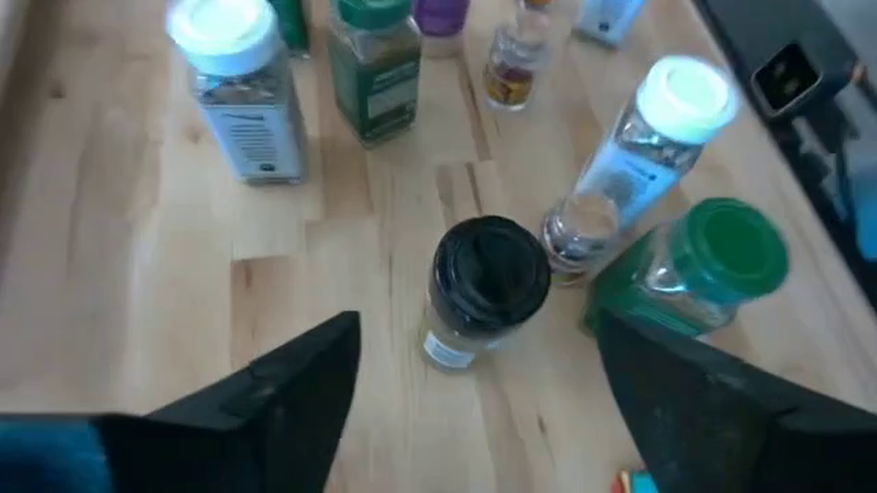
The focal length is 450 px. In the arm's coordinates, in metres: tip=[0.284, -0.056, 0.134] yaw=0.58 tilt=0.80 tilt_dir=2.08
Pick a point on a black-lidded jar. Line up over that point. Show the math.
Black-lidded jar: at (491, 271)
Where the gripper would land: (440, 403)
Offset right in the image ≈ 0.011 m
Offset up in the image ≈ 0.033 m
Image right, in the arm's axes = (cos(yaw), sin(yaw)) = (cos(0.58), sin(0.58)) = (0.836, 0.548)
Image up, in the arm's axes = (-sin(yaw), cos(yaw)) = (-0.548, 0.836)
Move = offset right · image right + offset up · image up = 0.011 · (0.836, 0.548) + 0.033 · (-0.548, 0.836) = (-0.009, 0.034) m
Goal = tip + move = (0.284, -0.056) + (-0.009, 0.034) = (0.275, -0.022) m
Distance to move = √((-0.009)² + 0.034²) = 0.035 m
Lined up to begin with (within 0.02 m)? 0.035 ≥ 0.02, so no
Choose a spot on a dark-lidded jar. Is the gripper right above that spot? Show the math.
Dark-lidded jar: at (376, 34)
Where the gripper would land: (440, 403)
Offset right in the image ≈ -0.039 m
Offset up in the image ≈ 0.167 m
Image right, in the arm's axes = (cos(yaw), sin(yaw)) = (cos(0.58), sin(0.58)) = (0.836, 0.548)
Image up, in the arm's axes = (-sin(yaw), cos(yaw)) = (-0.548, 0.836)
Move = offset right · image right + offset up · image up = -0.039 · (0.836, 0.548) + 0.167 · (-0.548, 0.836) = (-0.124, 0.118) m
Goal = tip + move = (0.284, -0.056) + (-0.124, 0.118) = (0.160, 0.062) m
Distance to move = √((-0.124)² + 0.118²) = 0.171 m
Lined up (within 0.02 m)? 0.171 ≥ 0.02, so no
